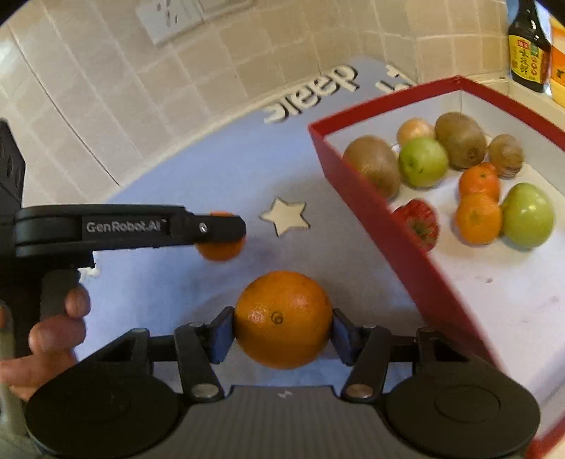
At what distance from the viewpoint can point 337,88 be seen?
0.359 metres

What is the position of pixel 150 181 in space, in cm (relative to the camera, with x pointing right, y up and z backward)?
(-22.5, 11.5, -39.4)

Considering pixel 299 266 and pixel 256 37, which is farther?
pixel 256 37

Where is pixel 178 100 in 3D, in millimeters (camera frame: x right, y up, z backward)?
(-181, 254, -372)

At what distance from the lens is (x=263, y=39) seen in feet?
1.109

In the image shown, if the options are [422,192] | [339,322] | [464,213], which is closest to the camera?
[339,322]

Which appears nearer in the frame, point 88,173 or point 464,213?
point 464,213

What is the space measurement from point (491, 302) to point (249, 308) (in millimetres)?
169

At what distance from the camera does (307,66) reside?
1.301 ft

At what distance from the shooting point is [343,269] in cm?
20.9

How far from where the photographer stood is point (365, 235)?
220 millimetres

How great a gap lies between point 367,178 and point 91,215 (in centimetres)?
19.7

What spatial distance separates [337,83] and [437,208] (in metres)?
0.282

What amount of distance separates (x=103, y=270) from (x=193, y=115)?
296 millimetres

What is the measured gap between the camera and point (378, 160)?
204mm

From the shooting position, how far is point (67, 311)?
11.2cm

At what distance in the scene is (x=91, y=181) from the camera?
1.328 feet

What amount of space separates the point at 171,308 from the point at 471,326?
0.243 metres

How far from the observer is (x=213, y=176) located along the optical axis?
0.343 m

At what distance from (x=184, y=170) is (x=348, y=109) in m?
0.262

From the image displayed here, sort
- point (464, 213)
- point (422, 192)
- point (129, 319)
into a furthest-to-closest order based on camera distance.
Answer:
point (129, 319), point (422, 192), point (464, 213)

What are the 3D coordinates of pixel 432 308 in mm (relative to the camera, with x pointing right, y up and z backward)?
(92, -37, -144)
